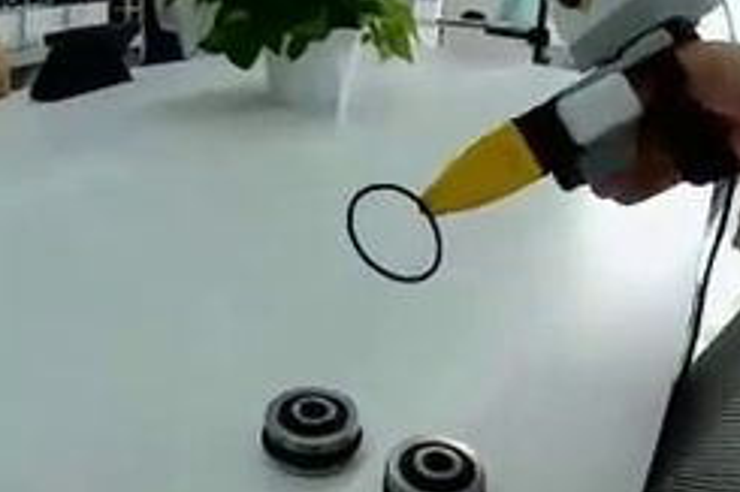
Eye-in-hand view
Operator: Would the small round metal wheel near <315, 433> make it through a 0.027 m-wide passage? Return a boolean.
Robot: False
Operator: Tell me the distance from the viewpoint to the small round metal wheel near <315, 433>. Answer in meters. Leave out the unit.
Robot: 0.264
